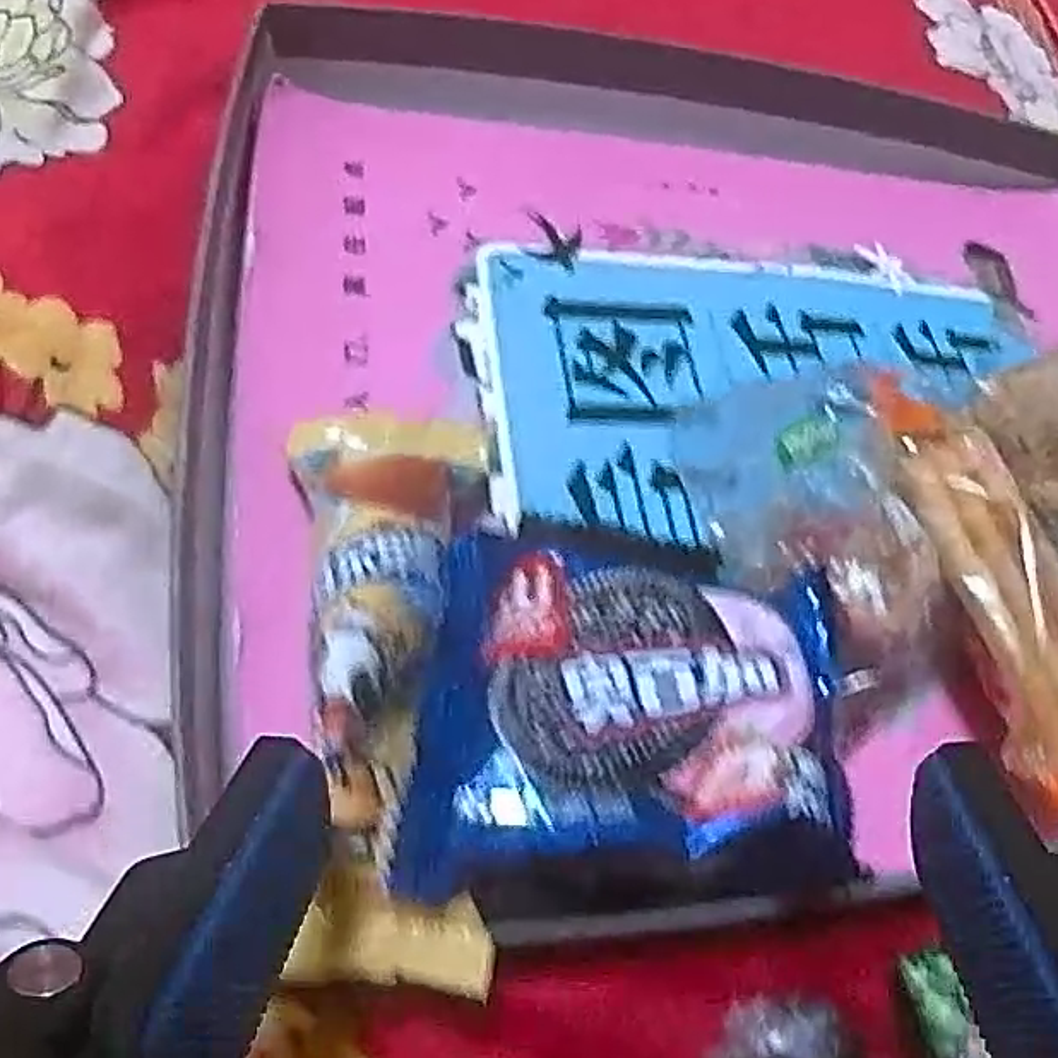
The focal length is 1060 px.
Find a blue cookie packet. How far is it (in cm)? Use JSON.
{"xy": [627, 718], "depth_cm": 15.4}
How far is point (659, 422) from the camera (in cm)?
24.5
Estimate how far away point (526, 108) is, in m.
0.284
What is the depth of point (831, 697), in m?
0.166
